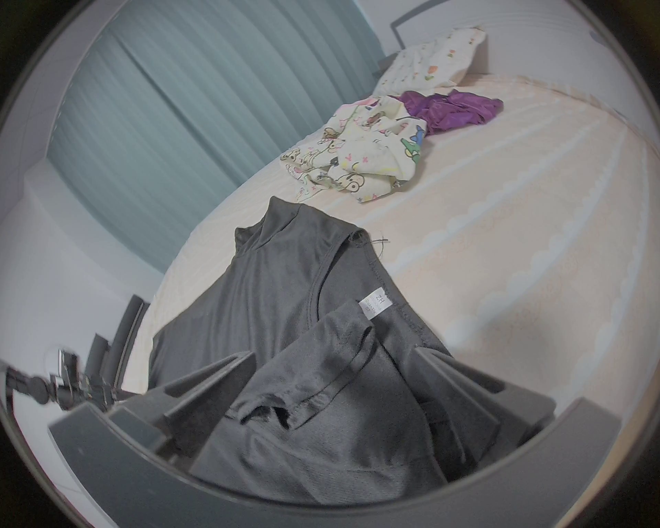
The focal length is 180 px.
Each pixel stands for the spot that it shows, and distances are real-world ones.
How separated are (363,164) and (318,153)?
0.127m

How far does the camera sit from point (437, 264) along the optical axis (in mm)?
133

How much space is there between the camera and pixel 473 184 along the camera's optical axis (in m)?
0.154

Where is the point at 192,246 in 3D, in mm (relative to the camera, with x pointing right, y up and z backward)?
(-726, 95, -800)

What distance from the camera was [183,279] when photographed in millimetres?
524

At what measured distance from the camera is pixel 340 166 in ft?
0.697

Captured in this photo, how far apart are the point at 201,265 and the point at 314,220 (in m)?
0.451

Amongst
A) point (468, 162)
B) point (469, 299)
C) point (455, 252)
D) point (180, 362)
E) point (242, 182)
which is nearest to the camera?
point (469, 299)

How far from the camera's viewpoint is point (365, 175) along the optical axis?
0.206 meters

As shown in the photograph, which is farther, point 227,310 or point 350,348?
point 227,310

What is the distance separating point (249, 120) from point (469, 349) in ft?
5.444

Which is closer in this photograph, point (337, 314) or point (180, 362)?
point (337, 314)

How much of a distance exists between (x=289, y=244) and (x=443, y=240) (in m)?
0.187

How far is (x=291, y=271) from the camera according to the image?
21.2 centimetres

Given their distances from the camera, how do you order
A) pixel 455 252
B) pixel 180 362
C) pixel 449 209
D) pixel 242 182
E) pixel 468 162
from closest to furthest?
pixel 455 252
pixel 449 209
pixel 468 162
pixel 180 362
pixel 242 182

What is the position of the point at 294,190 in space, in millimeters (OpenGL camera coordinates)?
(-85, 177, -403)

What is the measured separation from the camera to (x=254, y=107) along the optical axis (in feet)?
3.277

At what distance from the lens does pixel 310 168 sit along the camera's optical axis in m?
0.292

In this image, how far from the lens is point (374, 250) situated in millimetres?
177

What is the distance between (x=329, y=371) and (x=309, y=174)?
12.08 inches

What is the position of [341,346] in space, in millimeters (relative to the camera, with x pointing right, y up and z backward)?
(8, -56, -115)

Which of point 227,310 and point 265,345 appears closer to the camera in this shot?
point 265,345

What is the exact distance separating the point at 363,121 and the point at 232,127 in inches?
54.12
